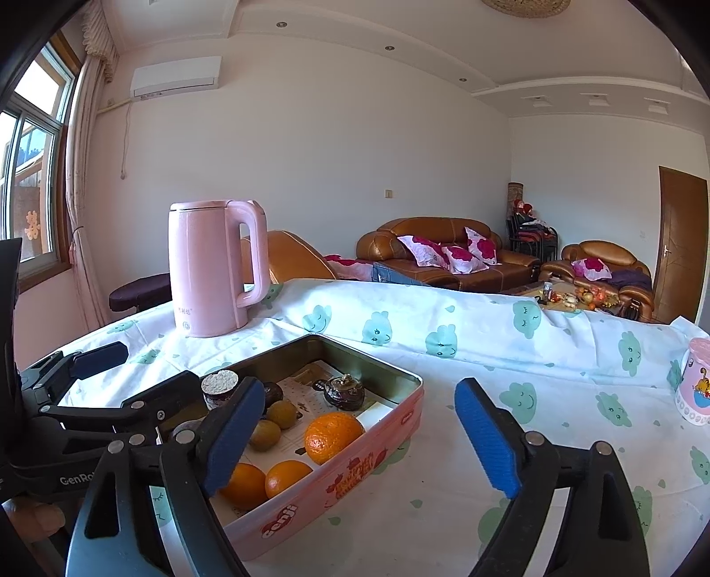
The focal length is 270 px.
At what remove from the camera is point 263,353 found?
10.23 inches

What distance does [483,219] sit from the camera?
340.5 centimetres

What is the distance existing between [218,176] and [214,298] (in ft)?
6.429

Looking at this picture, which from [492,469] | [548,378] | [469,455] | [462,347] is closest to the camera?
[492,469]

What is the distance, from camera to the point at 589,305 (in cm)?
127.5

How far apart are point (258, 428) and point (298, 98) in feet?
8.670

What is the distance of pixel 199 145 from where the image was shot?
1.630 meters

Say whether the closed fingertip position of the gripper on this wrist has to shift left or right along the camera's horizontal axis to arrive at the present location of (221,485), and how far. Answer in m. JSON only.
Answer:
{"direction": "left", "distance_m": 0.042}

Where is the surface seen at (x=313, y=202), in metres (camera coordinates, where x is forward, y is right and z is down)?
(2.266, -0.398, -0.915)

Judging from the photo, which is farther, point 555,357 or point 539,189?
point 539,189

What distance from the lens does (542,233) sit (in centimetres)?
294.1

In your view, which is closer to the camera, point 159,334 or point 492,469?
point 492,469

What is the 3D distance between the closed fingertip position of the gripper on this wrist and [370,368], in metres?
0.138

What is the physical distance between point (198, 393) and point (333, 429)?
0.310 feet

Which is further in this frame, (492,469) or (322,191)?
(322,191)

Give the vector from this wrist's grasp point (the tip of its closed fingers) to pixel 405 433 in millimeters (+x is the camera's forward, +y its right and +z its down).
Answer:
(73, 37, 67)

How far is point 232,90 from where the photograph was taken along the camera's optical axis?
158.7cm

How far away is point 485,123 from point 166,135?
4.016 meters

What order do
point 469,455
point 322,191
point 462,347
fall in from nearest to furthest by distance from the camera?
point 469,455
point 462,347
point 322,191

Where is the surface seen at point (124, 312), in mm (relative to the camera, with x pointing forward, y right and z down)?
(1323, -1561, 46)

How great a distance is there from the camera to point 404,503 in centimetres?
14.9

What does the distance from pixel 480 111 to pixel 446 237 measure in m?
2.324

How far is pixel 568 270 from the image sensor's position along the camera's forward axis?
7.840 ft

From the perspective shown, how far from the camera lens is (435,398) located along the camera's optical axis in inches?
10.15

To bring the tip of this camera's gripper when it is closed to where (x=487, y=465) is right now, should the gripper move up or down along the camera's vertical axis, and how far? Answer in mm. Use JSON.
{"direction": "down", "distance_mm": 17}

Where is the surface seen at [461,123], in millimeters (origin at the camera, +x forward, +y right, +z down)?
(2844, 1373, -2432)

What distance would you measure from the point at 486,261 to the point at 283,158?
2.212 meters
